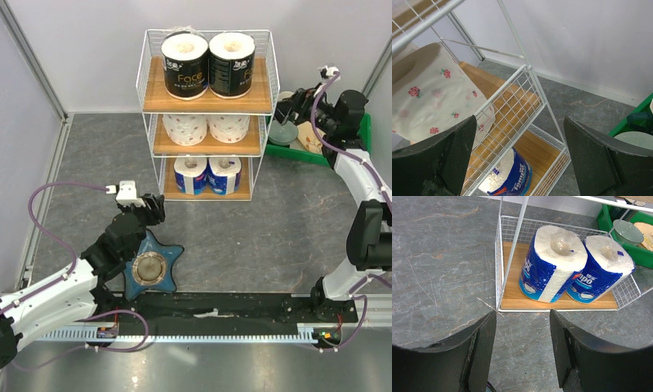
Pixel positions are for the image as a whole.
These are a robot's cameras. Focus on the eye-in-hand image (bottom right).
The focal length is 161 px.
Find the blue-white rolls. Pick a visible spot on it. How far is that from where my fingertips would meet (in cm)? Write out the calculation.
Where the fingertips would meet: pixel (523, 314), depth ≈ 14.9 cm
Blue-white rolls: pixel (553, 263), depth ≈ 25.0 cm
Forward = object depth - fingertip depth = 25.0 - 14.9 = 10.1 cm
Right of the fingertips ≈ 4.6 cm
Down from the fingertips ≈ -6.7 cm
Distance = √(forward² + right² + down²) = √(10.1² + 4.6² + (-6.7)²) = 13.0 cm
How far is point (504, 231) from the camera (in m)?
0.44
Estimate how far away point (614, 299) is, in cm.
40.5
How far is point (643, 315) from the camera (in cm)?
42.0
